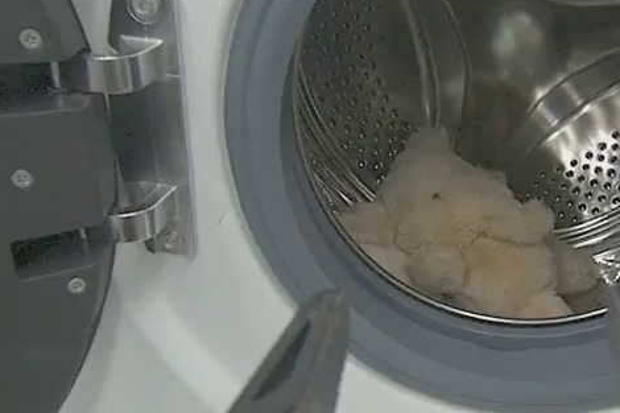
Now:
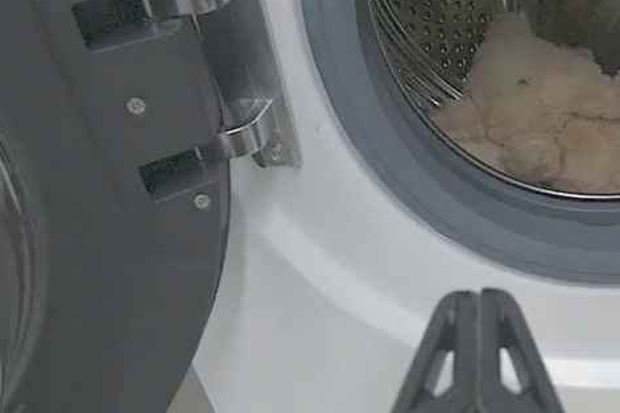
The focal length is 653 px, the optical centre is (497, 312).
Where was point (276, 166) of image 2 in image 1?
[167, 254]
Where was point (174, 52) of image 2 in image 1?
[77, 127]
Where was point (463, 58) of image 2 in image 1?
[381, 161]
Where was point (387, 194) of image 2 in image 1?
[286, 295]
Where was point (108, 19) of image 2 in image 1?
[7, 85]
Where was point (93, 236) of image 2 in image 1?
out of view
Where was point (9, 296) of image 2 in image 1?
out of view
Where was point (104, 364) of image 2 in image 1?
out of view
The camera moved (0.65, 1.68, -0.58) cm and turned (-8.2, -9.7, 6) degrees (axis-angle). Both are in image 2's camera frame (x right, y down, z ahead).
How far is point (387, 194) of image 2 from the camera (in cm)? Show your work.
Match in image 1: (286, 295)
Lens distortion: small
With the camera's turn undone = (286, 295) rotated by (8.2, 9.7, -6) degrees = (396, 219)
Parallax in y = 219 - 194 = 25 px
Pixels from centre = 219 - 312 = -93 px
Depth = (focal length * move down - pixels from centre * move ahead) / parallax = (653 * 1.68 - (-93) * (-0.58)) / 25 = (1097.04 - 53.94) / 25 = 1043.1 / 25 = 41.7 cm
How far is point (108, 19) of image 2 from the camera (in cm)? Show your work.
Match in image 1: (7, 85)
Lens distortion: too large to triangulate
Depth by eye ≈ 29.1 cm
